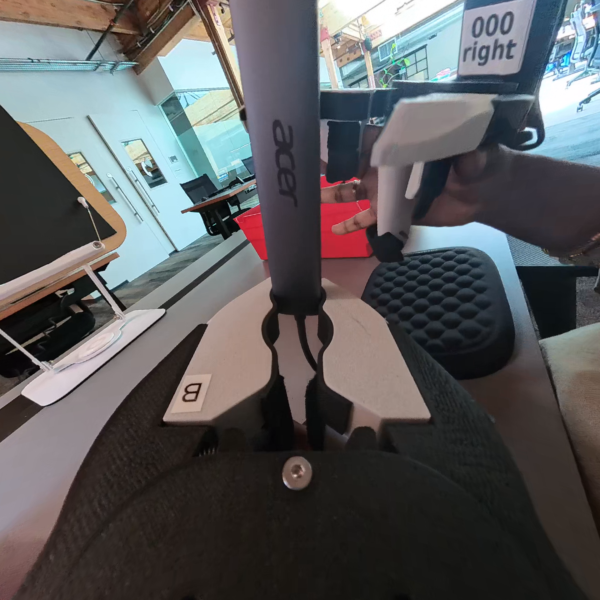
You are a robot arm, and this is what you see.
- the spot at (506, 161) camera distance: 7.0 inches
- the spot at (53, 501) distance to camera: 8.8 inches
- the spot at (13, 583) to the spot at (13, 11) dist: 210.3 inches
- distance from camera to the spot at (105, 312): 132.7 inches
